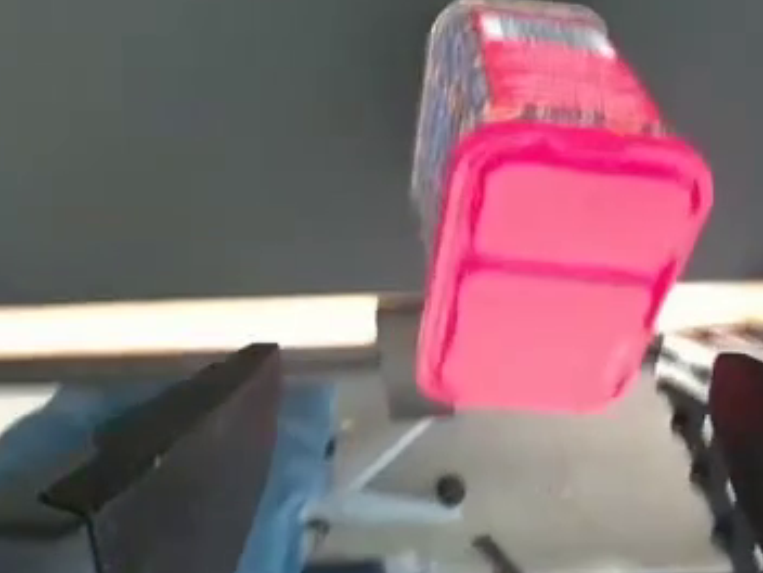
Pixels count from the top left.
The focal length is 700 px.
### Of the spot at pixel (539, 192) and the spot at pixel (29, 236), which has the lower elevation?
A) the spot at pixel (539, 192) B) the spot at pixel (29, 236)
B) the spot at pixel (29, 236)

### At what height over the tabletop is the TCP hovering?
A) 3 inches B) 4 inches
B) 4 inches

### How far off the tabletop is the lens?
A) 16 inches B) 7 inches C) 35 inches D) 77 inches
B) 7 inches

